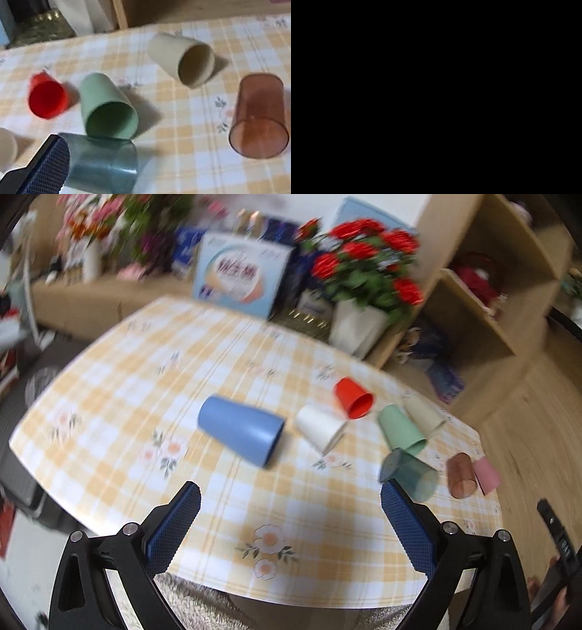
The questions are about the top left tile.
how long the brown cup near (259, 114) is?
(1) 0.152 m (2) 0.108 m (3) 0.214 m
2
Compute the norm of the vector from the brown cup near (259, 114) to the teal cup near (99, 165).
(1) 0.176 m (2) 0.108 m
1
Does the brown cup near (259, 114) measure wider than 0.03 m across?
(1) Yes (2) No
1
